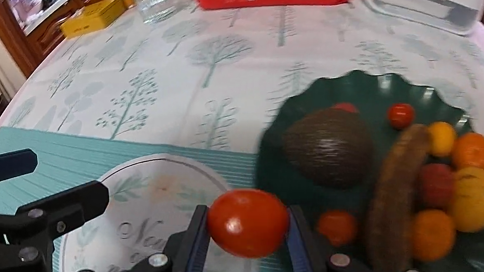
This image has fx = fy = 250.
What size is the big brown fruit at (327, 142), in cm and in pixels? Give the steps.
True size ≈ 6.0 cm
Edge pixels: (319, 109), (338, 189)
Apparent size = √((338 - 319)² + (189 - 109)²) = 82 px
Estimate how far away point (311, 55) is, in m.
0.312
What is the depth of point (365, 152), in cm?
16.3
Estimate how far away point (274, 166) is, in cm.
20.0
